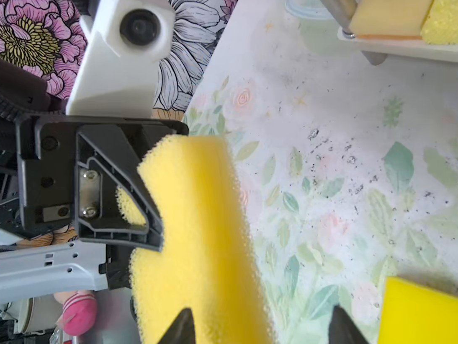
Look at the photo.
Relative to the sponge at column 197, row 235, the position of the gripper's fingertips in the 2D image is lower.
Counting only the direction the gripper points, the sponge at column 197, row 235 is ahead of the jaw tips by 2.4 centimetres.
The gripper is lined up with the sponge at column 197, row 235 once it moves 2.6 centimetres left and 1.3 centimetres up.
